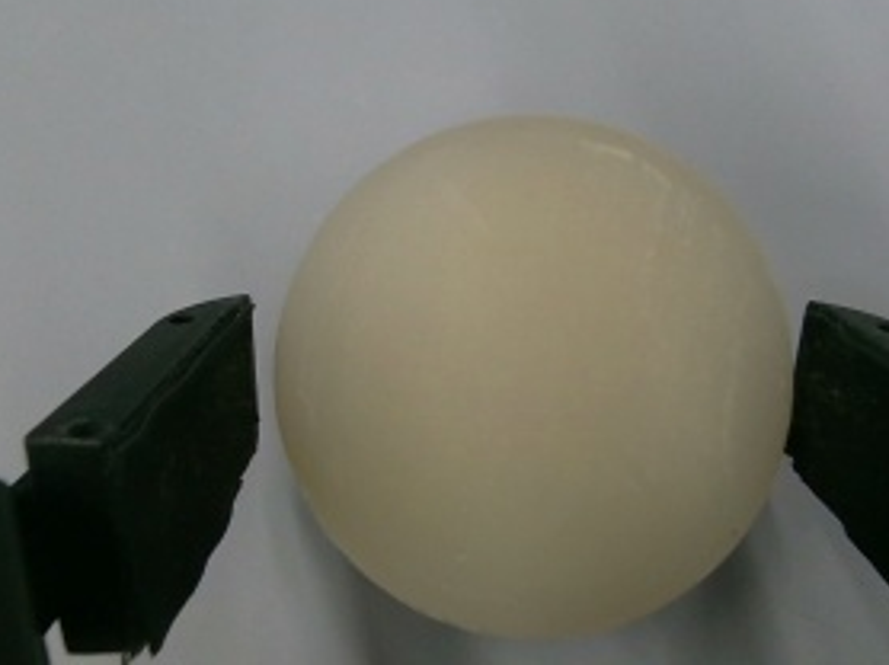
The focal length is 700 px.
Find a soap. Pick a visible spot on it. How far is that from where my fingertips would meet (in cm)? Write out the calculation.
Where the fingertips would meet: at (507, 334), depth ≈ 11.2 cm
Soap: at (532, 378), depth ≈ 8.0 cm
Ahead = object depth - fingertip depth = 8.0 - 11.2 = -3.2 cm
Right of the fingertips ≈ 0.0 cm
Down from the fingertips ≈ 0.3 cm
Distance = √(ahead² + right² + down²) = √((-3.2)² + 0.0² + 0.3²) = 3.2 cm
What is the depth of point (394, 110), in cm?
12.5
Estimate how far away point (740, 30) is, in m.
0.126
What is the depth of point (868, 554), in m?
0.078
